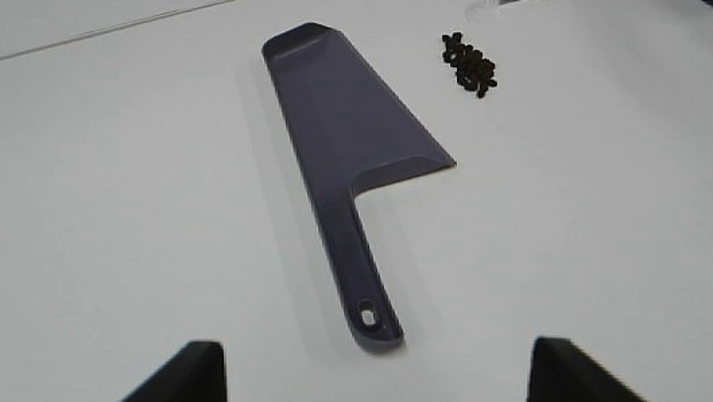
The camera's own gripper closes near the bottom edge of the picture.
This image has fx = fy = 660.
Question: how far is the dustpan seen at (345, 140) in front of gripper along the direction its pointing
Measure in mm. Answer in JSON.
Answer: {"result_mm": 422}

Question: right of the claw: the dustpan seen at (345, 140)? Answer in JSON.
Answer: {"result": false}

